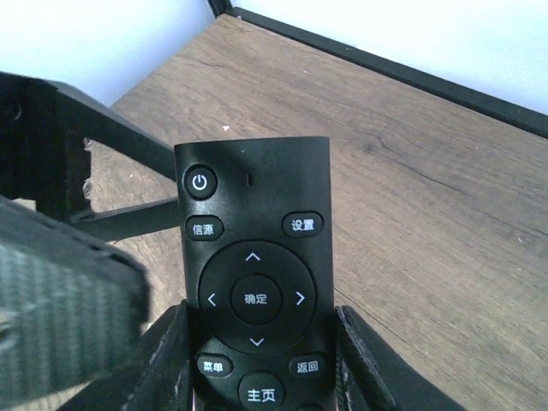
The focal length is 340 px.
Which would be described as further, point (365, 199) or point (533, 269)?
point (365, 199)

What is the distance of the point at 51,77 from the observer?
1.649ft

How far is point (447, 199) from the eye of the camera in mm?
294

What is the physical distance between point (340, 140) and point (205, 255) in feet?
0.99

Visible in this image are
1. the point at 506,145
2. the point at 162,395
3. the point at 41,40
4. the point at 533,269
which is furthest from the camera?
the point at 41,40

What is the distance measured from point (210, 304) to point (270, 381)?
0.96 inches

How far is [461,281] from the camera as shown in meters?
0.26

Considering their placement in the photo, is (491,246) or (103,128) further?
(491,246)

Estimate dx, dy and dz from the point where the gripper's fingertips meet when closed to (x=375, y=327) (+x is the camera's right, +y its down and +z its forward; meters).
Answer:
(0.079, 0.061, 0.165)

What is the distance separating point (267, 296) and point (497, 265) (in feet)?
0.82

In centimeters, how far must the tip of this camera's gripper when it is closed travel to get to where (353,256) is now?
21.0

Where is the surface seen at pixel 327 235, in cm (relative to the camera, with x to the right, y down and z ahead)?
(1.4, 0.8, 8.3)

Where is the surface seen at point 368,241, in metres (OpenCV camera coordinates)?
(0.085, 0.032, 0.297)

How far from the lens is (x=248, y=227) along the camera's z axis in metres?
0.08

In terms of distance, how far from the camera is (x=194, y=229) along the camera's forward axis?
0.269ft

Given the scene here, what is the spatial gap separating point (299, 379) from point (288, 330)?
13 millimetres

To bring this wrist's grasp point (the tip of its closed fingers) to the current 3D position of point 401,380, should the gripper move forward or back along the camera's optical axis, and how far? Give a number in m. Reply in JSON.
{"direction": "back", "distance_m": 0.036}

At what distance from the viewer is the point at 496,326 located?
23.8 cm

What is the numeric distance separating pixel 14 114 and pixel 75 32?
1.597 ft

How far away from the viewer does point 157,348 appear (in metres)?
0.07

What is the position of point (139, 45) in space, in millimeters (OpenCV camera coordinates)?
(-225, -271, 563)

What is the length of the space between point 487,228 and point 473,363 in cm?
10.7

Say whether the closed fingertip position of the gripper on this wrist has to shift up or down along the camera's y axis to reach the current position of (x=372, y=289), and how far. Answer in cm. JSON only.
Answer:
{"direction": "down", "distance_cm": 3.5}

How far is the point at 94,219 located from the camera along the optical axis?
0.13 m

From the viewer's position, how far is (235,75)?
18.46 inches

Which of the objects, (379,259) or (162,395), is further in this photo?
(379,259)

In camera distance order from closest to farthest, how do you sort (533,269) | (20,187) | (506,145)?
(20,187), (533,269), (506,145)
